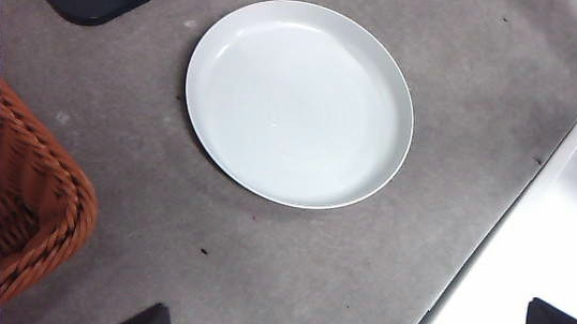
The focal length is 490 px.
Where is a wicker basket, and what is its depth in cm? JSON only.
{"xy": [47, 202], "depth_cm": 29.0}
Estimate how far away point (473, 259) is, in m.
0.419
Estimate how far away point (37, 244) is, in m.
0.268
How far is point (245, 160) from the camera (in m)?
0.375
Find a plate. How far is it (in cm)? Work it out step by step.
Pixel: (300, 107)
Edges: (194, 51), (405, 157)
Size in pixels = √((405 - 194)² + (157 - 51)²) = 236 px
Actual size ≈ 18.8 cm
Depth = focal length · actual size / size in pixels = 490 · 18.8 / 236 = 39.0 cm
